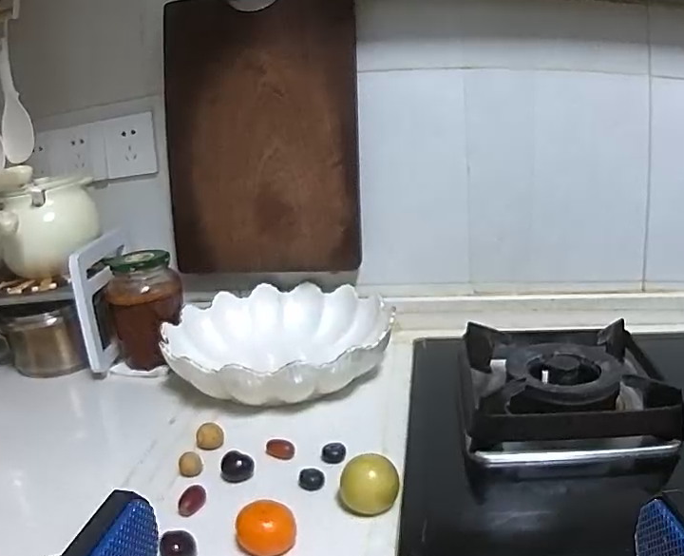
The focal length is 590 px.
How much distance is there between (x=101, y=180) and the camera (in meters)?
0.838

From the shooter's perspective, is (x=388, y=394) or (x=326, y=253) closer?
(x=388, y=394)

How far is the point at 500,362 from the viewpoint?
638 millimetres

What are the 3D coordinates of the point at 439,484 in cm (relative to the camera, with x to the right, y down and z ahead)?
(7.9, 17.1, 46.1)

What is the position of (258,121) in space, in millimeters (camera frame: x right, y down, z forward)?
(-112, -208, 755)

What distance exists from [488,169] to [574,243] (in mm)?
159

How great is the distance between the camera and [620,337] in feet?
2.021

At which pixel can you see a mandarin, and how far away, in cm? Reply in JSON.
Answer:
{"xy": [266, 528], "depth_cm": 39.2}

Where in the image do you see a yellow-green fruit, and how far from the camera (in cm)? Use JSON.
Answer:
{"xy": [368, 484], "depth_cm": 42.6}

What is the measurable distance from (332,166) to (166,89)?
261mm

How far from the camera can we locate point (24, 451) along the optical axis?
554 mm

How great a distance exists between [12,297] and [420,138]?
1.906 ft

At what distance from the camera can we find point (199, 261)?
822 millimetres

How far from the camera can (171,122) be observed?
0.774m

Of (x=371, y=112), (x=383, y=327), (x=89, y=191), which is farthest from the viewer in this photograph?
(x=89, y=191)

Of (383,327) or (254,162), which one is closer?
(383,327)

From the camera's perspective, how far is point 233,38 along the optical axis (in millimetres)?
730

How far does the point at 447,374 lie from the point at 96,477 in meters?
0.402

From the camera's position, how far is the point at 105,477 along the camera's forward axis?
50.7cm
